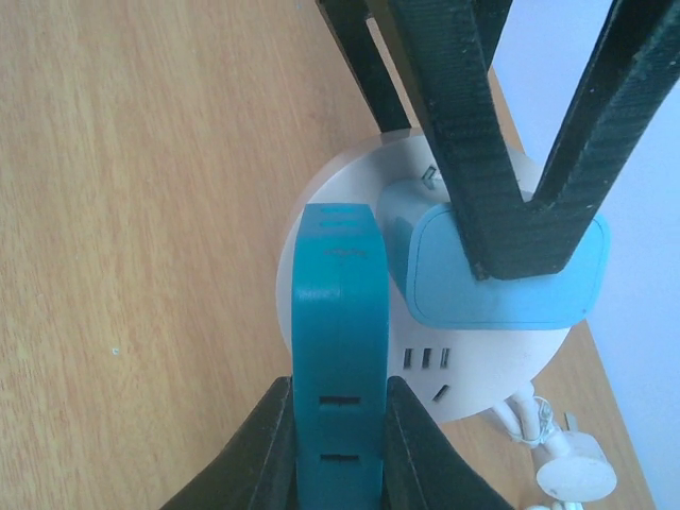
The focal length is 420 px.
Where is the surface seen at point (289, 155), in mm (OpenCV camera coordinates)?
(-35, -72, 312)

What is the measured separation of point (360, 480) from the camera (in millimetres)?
78

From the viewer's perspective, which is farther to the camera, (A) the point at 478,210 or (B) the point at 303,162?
(B) the point at 303,162

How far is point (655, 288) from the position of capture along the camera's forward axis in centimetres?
44.7

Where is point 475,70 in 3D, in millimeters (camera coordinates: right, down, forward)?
(22, -29, 65)

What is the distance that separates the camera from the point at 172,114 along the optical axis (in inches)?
10.49

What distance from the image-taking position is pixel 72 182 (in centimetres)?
22.2

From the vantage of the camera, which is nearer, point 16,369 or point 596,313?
point 16,369

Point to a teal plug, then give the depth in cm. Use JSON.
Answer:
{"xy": [338, 351], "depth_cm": 7.0}

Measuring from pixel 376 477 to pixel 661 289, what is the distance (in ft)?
1.640

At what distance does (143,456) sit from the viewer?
20.5 cm

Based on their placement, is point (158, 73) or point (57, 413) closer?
point (57, 413)

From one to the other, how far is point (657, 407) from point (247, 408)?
0.472 metres

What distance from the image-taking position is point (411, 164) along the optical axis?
4.41 inches

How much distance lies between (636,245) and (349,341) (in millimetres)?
508

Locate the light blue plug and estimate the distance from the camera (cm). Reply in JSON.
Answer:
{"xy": [500, 292], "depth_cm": 9.4}

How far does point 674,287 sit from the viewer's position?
0.434 metres

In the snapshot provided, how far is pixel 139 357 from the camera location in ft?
0.711

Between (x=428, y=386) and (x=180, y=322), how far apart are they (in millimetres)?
157
